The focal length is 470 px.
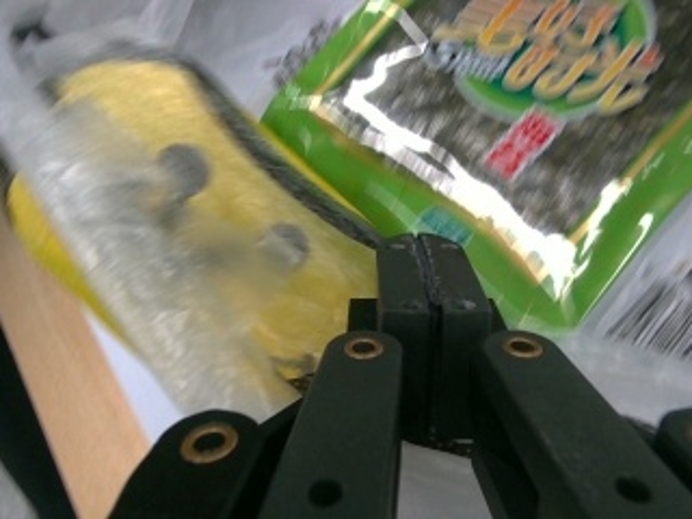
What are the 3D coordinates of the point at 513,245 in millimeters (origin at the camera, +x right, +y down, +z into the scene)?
(40, -3, 109)

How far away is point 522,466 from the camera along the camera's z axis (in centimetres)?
6.0

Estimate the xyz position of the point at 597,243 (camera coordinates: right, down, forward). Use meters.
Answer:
(0.056, -0.004, 0.100)

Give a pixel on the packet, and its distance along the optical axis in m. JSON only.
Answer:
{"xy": [535, 120], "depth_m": 0.116}

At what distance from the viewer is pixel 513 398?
2.36 inches

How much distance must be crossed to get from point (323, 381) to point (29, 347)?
195 mm

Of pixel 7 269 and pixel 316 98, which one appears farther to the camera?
pixel 7 269

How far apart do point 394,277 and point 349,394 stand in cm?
3.0

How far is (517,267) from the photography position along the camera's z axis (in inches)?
4.20

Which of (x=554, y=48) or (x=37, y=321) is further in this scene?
(x=37, y=321)

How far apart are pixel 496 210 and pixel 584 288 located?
0.091 ft

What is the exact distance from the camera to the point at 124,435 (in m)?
0.179

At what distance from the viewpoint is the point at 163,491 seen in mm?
52

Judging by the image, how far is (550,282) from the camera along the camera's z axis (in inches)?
4.04

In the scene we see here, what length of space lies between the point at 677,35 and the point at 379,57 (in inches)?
3.06

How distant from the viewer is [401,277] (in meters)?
0.087

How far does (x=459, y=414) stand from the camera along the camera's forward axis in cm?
8.0

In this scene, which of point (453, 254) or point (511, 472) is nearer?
point (511, 472)
